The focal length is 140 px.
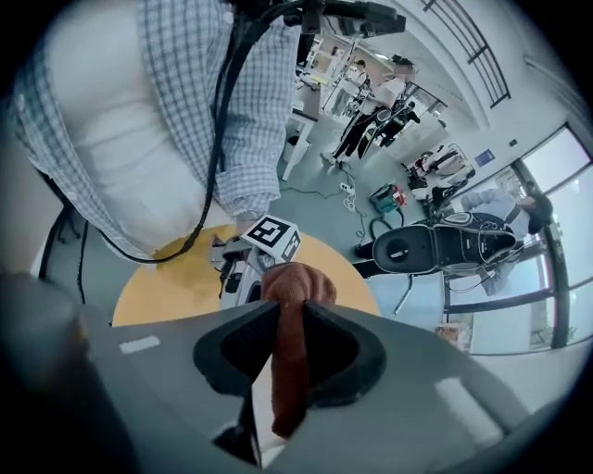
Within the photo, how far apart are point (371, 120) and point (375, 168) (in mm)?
1433

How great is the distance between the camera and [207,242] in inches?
14.85

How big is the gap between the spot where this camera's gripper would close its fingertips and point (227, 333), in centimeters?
6.1

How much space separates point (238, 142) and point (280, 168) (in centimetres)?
142.9

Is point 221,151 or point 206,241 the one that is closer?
point 221,151

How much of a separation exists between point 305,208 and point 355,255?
76.4cm

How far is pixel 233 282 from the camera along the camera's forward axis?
19.0 centimetres

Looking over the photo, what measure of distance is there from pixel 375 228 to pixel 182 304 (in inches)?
78.19

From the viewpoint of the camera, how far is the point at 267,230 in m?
0.214

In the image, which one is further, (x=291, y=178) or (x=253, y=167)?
(x=291, y=178)

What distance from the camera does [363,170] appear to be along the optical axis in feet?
6.991

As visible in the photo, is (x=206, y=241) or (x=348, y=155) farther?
(x=348, y=155)

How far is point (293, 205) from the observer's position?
141.9 cm

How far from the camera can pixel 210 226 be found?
0.388 meters

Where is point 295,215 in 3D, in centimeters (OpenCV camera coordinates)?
(0.7, -17.3, 139.2)

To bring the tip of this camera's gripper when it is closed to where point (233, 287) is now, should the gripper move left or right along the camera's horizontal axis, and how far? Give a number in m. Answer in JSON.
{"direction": "left", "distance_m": 0.082}

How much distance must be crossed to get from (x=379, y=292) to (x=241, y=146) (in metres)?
1.956

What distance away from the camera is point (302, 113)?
0.785 meters

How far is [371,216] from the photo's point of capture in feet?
5.824

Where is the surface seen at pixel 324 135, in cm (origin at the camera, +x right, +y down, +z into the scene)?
(52.3, -167.2, 210.4)

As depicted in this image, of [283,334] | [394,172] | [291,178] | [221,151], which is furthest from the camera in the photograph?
[394,172]

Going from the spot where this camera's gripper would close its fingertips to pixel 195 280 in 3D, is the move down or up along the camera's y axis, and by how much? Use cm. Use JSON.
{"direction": "down", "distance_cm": 8.1}

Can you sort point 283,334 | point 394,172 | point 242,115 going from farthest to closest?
1. point 394,172
2. point 242,115
3. point 283,334

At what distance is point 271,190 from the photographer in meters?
0.238

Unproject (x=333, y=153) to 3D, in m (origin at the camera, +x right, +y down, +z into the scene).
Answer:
(0.561, -1.150, 1.832)

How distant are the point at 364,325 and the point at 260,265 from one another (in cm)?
16.4

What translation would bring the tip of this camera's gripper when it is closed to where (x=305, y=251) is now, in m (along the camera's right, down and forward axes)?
(0.044, 0.011, 0.362)
